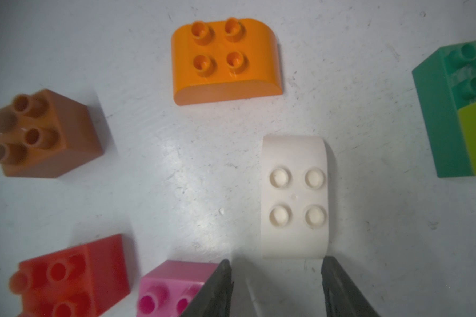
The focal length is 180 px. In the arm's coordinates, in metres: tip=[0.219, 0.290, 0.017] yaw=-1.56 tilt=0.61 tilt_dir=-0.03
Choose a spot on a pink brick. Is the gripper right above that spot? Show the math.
Pink brick: pixel (174, 287)
Where the gripper would land: (269, 263)
Error right in the picture ≈ -0.044 m
Error up in the picture ≈ -0.005 m
Picture right, in the arm's axes = (cos(yaw), sin(yaw)) = (cos(-1.56), sin(-1.56)) = (0.011, -1.000)
Picture up, in the arm's axes = (-sin(yaw), cos(yaw)) = (1.000, 0.011)
Move = error right × picture right + error up × picture up = -0.044 × (0.011, -1.000) + (-0.005) × (1.000, 0.011) = (-0.005, 0.044) m
Goal = tip + move = (0.219, 0.290) + (-0.005, 0.044) = (0.214, 0.334) m
Length of the move = √((-0.005)² + 0.044²) = 0.044 m
Lined up (within 0.02 m)? 0.044 ≥ 0.02, so no
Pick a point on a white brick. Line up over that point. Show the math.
White brick: pixel (294, 197)
Where the gripper would land: (269, 263)
Error right in the picture ≈ 0.011 m
Error up in the picture ≈ 0.034 m
Picture right, in the arm's axes = (cos(yaw), sin(yaw)) = (cos(-1.56), sin(-1.56)) = (0.011, -1.000)
Picture up, in the arm's axes = (-sin(yaw), cos(yaw)) = (1.000, 0.011)
Move = error right × picture right + error up × picture up = 0.011 × (0.011, -1.000) + 0.034 × (1.000, 0.011) = (0.034, -0.011) m
Goal = tip + move = (0.219, 0.290) + (0.034, -0.011) = (0.253, 0.279) m
Length of the move = √(0.034² + (-0.011)²) = 0.036 m
Lined up before the move (within 0.02 m)? 0.036 ≥ 0.02, so no
